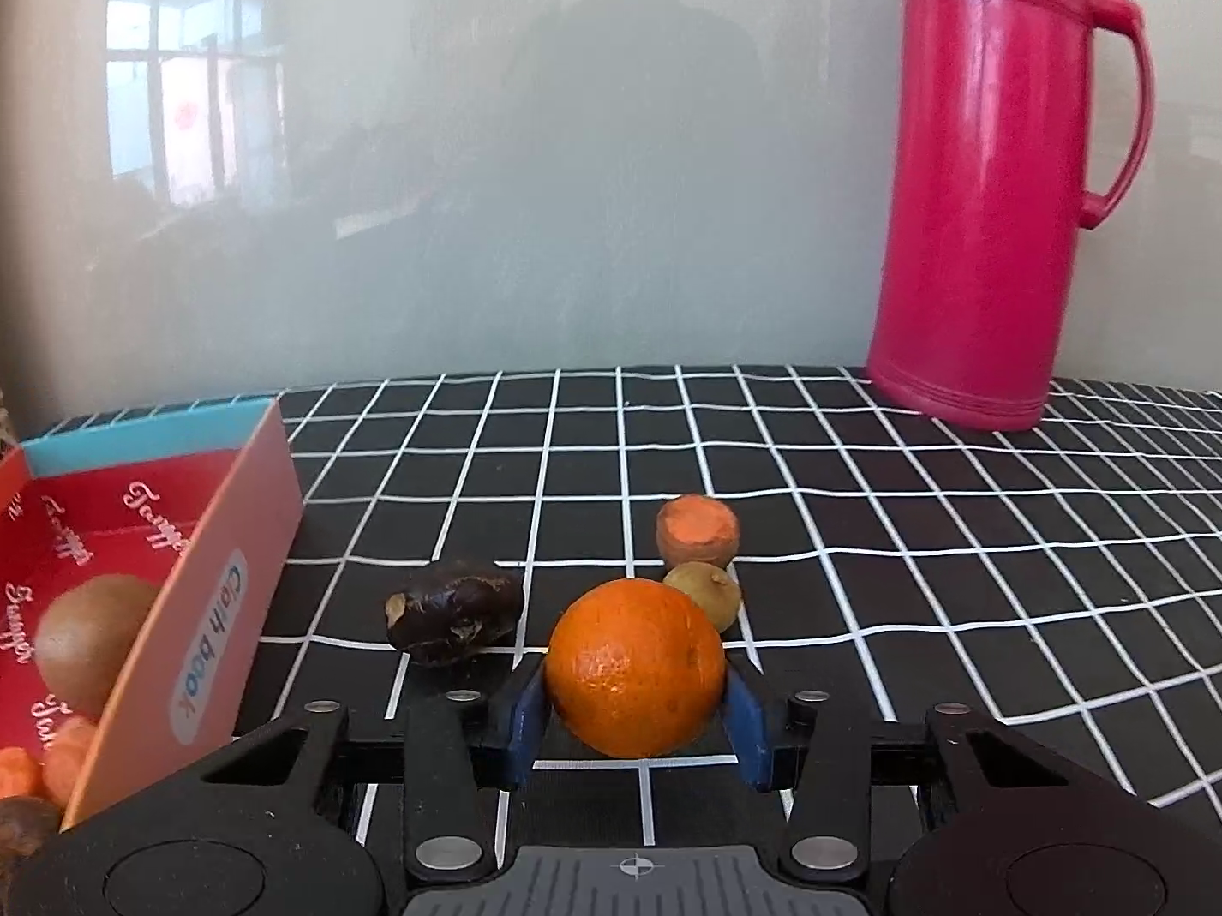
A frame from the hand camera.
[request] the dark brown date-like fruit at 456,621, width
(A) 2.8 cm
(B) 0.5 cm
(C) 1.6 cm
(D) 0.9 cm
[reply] A
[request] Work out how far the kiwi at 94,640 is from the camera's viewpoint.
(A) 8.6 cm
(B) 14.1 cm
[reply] B
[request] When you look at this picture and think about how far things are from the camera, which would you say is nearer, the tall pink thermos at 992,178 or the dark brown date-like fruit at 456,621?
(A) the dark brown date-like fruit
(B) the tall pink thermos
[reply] A
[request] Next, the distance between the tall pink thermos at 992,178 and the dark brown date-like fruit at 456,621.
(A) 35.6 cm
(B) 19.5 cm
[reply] A
